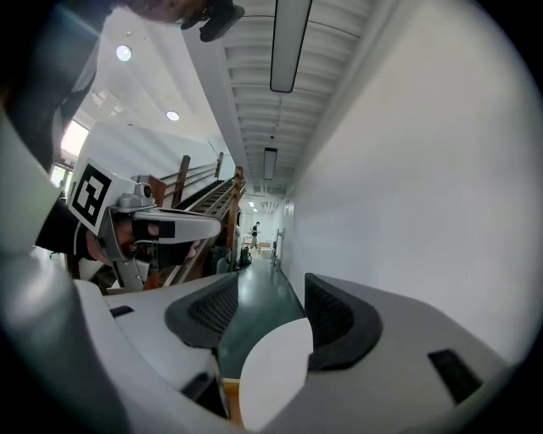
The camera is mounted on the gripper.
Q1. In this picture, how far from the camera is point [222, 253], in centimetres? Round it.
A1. about 194 centimetres

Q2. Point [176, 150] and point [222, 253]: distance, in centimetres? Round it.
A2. about 251 centimetres

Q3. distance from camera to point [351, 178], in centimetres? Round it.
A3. about 83 centimetres

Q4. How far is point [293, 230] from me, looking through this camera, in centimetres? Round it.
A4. about 251 centimetres

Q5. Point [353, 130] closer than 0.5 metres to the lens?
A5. no

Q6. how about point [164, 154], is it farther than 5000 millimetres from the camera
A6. no

